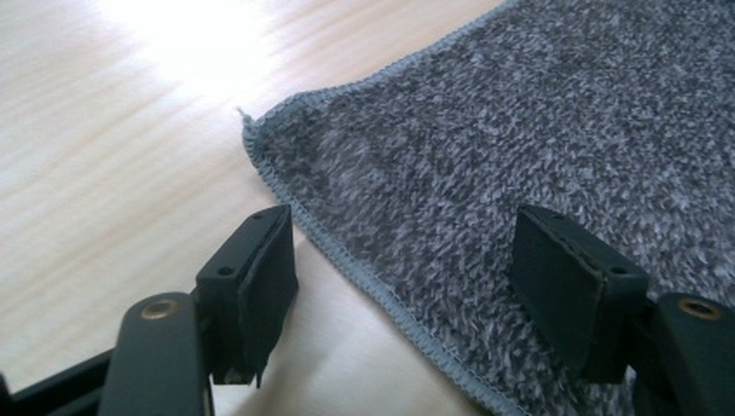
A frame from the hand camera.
Operator: Between the spot at (481, 399) and the spot at (342, 44), which is nearer the lens?
Robot: spot at (481, 399)
Operator: How far is it from the spot at (82, 198) over to the spot at (628, 170)? (in inches) Digits only.
Robot: 6.9
Operator: Need depth of the spot at (82, 198) from the camera. (in inches) Digits only.
Robot: 4.7
